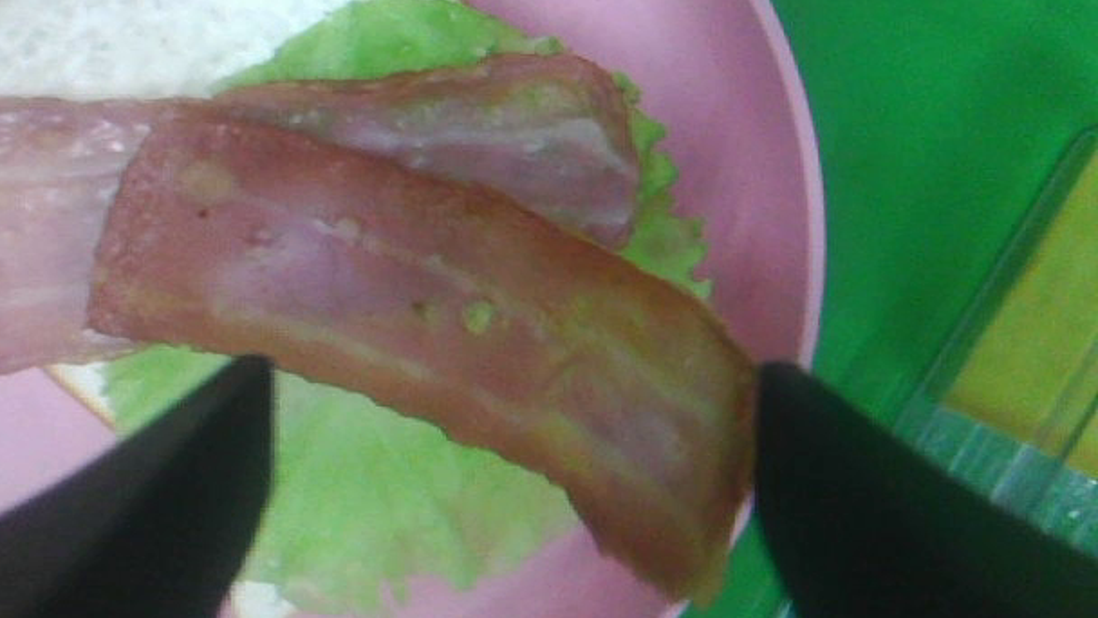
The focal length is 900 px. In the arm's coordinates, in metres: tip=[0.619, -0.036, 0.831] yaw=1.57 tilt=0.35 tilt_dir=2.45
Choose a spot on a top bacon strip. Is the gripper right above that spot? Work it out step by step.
Top bacon strip: pixel (432, 315)
Spot straight below the gripper: (521, 425)
Error right in the picture: about -0.011 m
Error up in the picture: about 0.014 m
Picture right, in the arm's axes = (cos(yaw), sin(yaw)) = (cos(1.57), sin(1.57)) = (0.001, 1.000)
Picture up, in the arm's axes = (-sin(yaw), cos(yaw)) = (-1.000, 0.001)
Move = error right * picture right + error up * picture up = -0.011 * (0.001, 1.000) + 0.014 * (-1.000, 0.001) = (-0.014, -0.011) m
Goal = tip + move = (0.619, -0.036) + (-0.014, -0.011) = (0.605, -0.047) m
Distance to move = sqrt((-0.014)^2 + (-0.011)^2) = 0.018 m
Lined up (within 0.02 m)? 0.018 < 0.02, so yes
